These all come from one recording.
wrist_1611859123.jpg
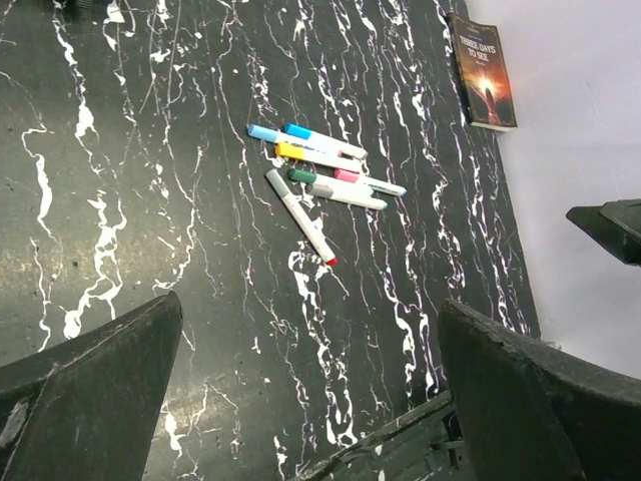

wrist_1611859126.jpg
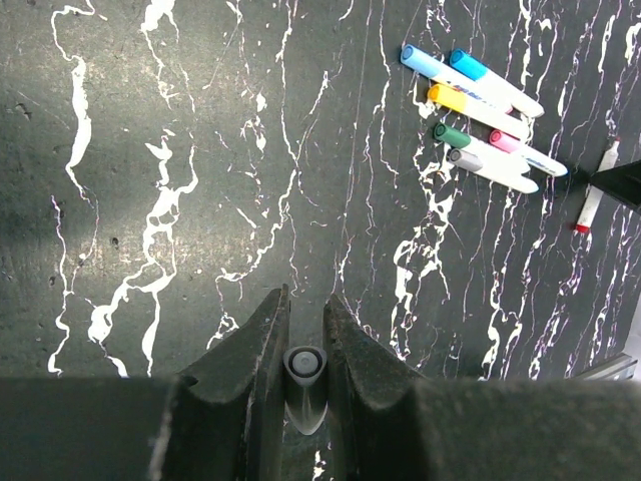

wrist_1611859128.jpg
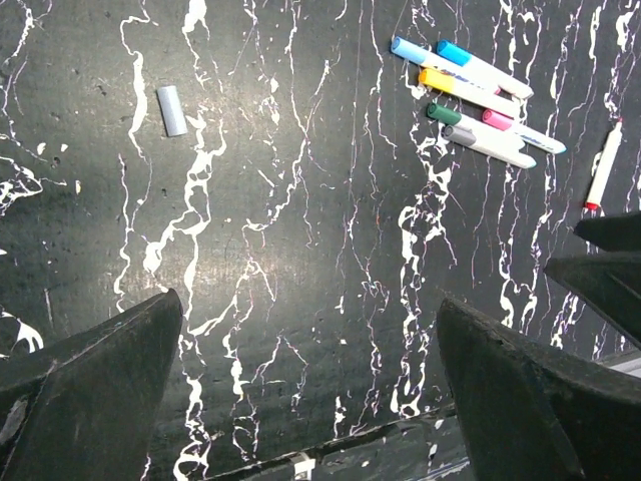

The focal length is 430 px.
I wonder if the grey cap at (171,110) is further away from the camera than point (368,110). No
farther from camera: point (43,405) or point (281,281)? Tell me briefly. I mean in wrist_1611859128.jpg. Point (281,281), I'd say.
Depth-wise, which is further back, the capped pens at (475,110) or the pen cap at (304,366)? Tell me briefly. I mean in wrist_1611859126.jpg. The capped pens is further.
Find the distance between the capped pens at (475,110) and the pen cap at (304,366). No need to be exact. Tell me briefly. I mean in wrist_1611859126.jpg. 11 in or so.
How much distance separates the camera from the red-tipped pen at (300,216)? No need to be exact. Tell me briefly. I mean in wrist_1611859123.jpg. About 18 in.
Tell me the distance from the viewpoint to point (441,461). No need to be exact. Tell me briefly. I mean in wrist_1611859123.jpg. Its depth is about 22 in.
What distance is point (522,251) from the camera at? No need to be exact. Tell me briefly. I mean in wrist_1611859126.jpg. Around 17 in.
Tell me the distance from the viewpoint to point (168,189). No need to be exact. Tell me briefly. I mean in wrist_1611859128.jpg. It's roughly 11 in from the lens.
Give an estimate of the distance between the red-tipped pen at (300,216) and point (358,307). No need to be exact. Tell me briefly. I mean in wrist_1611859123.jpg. roughly 5 in
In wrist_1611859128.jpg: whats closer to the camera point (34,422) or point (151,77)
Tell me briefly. Point (34,422) is closer to the camera.
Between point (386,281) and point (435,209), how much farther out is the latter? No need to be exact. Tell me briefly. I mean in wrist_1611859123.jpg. It's 4 in deeper.
